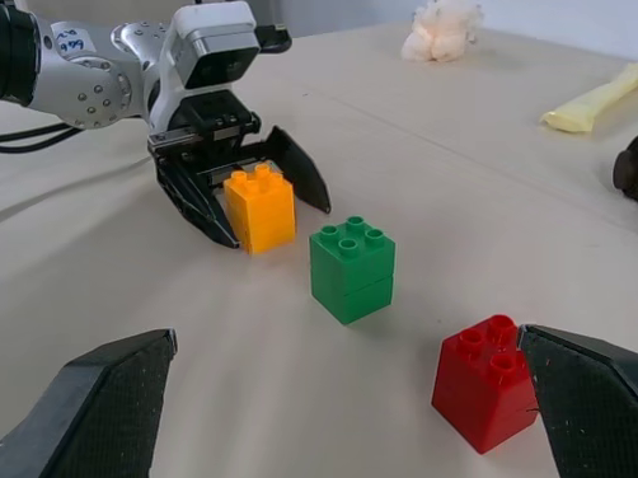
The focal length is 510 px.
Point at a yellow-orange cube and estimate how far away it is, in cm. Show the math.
Location: (261, 215)
Opposite edges: (250, 172), (273, 246)
Apparent span = √((273 - 250)² + (246 - 172)²) = 77 px
True span ≈ 4.6 cm
Distance = focal length × true span / apparent span = 510 × 4.6 / 77 = 30.5 cm
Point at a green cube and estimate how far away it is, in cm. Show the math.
Location: (351, 253)
Opposite edges: (312, 270), (393, 270)
Apparent span = 393 - 312 = 81 px
True span ≈ 4.1 cm
Distance = focal length × true span / apparent span = 510 × 4.1 / 81 = 25.8 cm
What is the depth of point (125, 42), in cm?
33.5
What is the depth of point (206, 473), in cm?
19.4
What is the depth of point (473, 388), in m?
0.188
